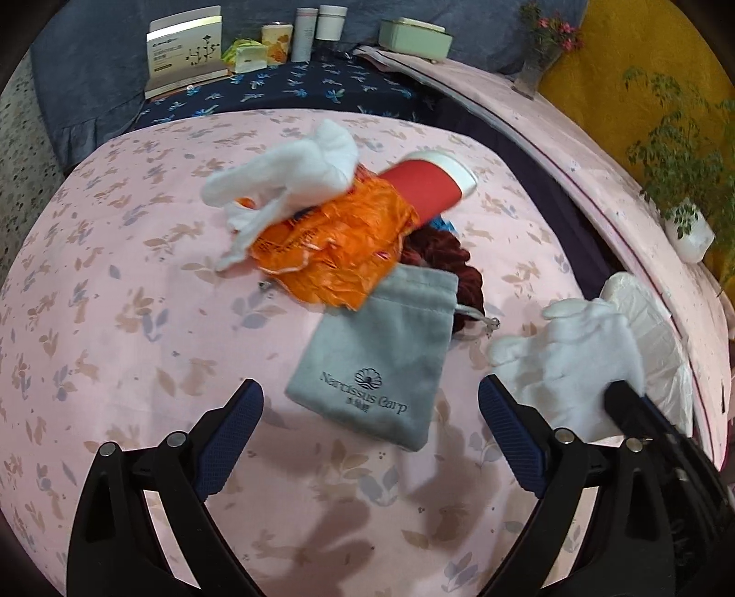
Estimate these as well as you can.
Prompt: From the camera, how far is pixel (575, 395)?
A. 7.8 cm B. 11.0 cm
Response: B

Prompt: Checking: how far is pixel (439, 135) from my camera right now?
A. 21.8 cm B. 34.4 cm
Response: B

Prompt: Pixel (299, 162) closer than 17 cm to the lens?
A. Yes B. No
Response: A

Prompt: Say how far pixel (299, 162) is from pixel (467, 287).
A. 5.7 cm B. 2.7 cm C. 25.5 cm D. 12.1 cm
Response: D

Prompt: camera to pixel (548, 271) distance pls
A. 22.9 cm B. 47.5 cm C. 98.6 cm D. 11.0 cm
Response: A

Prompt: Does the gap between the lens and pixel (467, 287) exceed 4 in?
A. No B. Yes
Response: B

